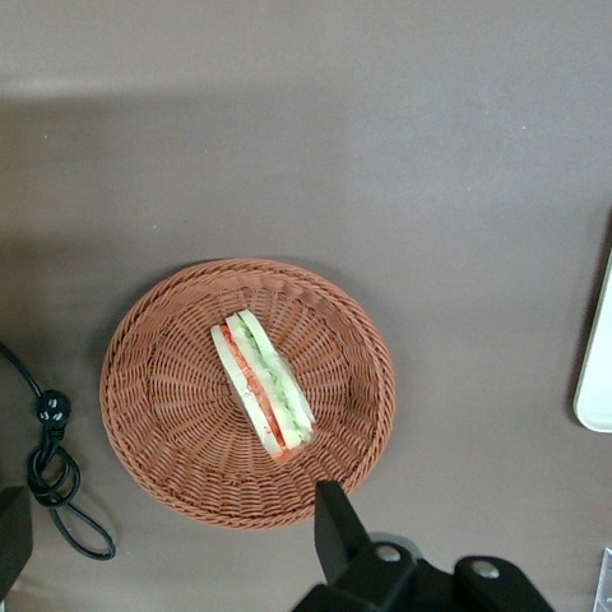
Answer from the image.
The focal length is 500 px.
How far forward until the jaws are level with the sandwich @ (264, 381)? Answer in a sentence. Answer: Measured along the approach axis, the fingertips are short of the sandwich @ (264, 381) by 28.0 cm.
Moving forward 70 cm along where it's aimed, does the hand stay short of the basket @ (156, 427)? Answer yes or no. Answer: No.
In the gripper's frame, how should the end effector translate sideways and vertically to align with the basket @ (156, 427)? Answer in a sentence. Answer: The sideways and vertical offset from the gripper's axis to the basket @ (156, 427) is 8.2 cm to the left and 13.8 cm down.
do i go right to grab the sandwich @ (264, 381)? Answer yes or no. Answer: Yes.
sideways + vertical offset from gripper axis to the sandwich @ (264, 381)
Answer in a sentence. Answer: Aligning the claw with the sandwich @ (264, 381) in the gripper frame takes 3.3 cm to the right and 5.8 cm down.
